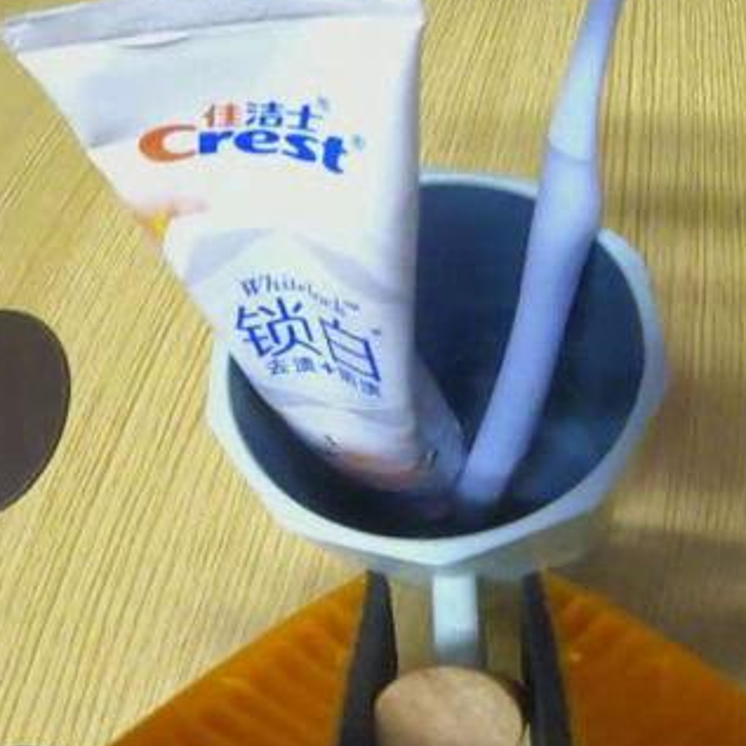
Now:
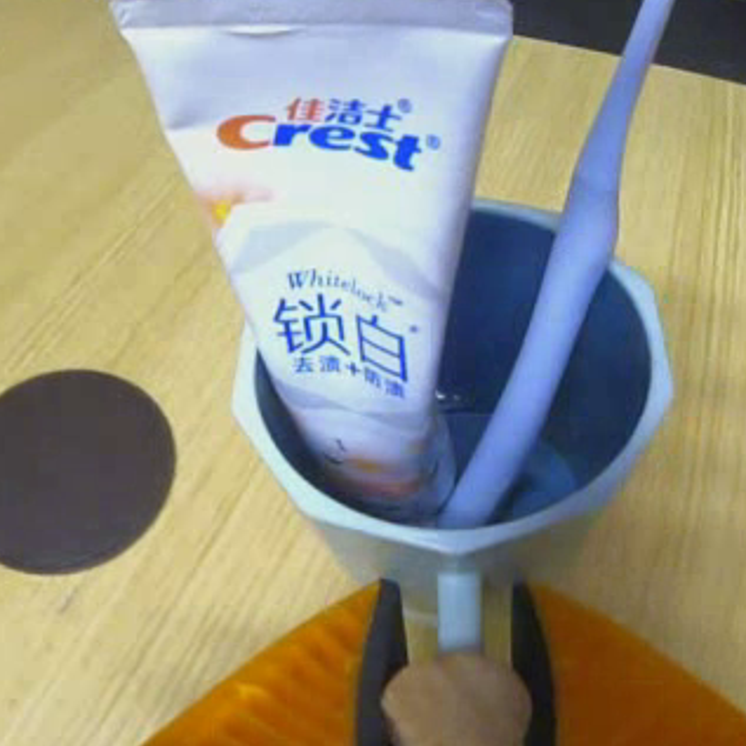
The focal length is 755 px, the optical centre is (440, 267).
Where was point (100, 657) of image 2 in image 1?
[18, 603]
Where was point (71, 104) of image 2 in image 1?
out of view
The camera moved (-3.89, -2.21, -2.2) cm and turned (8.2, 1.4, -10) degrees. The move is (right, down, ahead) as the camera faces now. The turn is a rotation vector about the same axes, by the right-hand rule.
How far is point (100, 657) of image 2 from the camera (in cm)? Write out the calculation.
In image 1: (18, 603)
Lens distortion: too large to triangulate
Estimated depth ≈ 18.5 cm
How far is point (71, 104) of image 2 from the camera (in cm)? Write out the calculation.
In image 1: out of view, so can't triangulate
Estimated depth ≈ 39.3 cm
